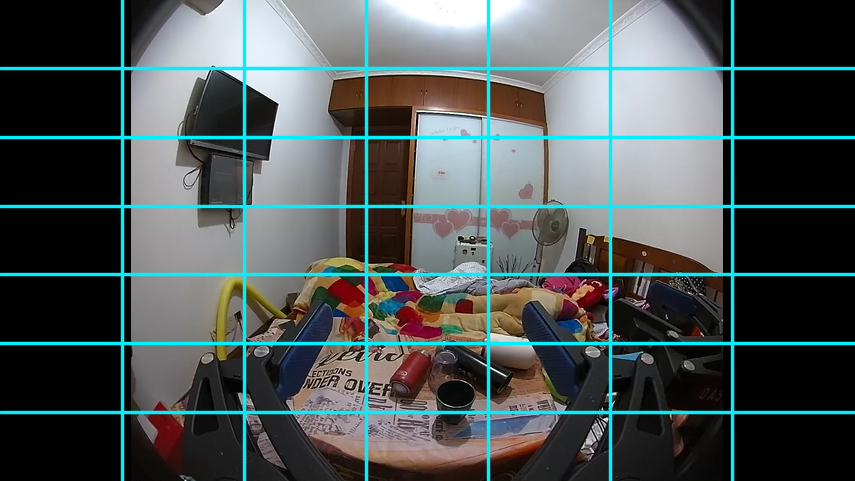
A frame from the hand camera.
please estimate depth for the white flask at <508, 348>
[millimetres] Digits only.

489

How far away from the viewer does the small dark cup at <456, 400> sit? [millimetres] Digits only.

364

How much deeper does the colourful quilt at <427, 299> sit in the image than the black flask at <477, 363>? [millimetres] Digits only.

606

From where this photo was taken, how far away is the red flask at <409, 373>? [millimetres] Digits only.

429

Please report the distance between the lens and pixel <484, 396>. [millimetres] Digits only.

415

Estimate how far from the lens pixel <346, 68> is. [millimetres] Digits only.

1963

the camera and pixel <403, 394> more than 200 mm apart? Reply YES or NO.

YES.

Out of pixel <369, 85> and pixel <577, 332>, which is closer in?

pixel <577, 332>

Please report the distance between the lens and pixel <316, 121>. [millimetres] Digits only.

1955

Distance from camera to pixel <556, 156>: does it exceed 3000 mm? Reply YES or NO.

NO.

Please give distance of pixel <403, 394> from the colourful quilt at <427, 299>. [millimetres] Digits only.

660

